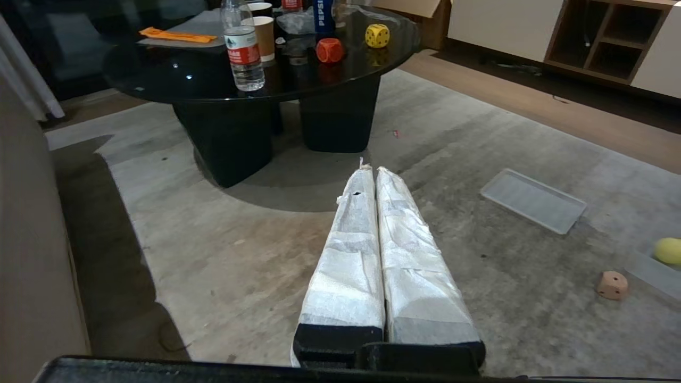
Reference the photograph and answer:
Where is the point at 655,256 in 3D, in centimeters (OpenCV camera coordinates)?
(84.8, 15.4, 91.3)

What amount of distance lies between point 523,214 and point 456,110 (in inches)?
26.89

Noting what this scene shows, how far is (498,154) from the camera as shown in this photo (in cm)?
129.8

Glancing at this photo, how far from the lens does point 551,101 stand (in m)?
1.617

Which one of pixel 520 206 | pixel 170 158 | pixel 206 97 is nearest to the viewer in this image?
pixel 206 97

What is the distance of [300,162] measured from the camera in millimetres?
1306

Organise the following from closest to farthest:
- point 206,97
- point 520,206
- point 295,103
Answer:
point 206,97, point 520,206, point 295,103

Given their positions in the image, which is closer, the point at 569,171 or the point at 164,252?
the point at 164,252

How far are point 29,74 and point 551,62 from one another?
2.394m

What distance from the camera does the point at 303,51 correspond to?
960 millimetres

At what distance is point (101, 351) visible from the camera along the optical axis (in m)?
0.777

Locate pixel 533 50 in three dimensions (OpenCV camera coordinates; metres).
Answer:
(0.968, -0.735, 1.691)

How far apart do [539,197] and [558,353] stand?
528 millimetres

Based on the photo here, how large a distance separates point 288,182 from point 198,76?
0.471 m

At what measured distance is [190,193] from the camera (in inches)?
46.91

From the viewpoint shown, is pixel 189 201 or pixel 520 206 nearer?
pixel 520 206

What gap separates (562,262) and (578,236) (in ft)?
0.408

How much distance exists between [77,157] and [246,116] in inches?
32.93

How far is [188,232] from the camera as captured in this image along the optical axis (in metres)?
1.050

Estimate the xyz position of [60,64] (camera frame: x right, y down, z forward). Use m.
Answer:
(-1.379, -0.665, 1.697)

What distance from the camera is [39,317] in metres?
0.494

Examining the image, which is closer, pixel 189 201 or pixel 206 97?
pixel 206 97

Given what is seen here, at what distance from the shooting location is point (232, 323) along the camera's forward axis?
81.9cm
